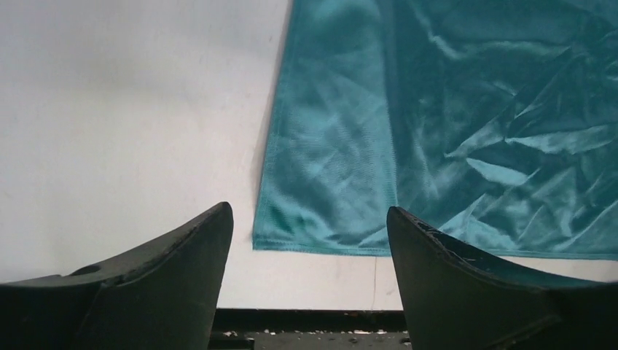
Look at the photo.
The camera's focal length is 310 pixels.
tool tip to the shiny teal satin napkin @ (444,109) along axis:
114mm.
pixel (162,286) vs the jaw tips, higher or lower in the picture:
Lower.
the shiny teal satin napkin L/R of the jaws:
Right.
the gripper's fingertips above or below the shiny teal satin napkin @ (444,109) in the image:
Below.
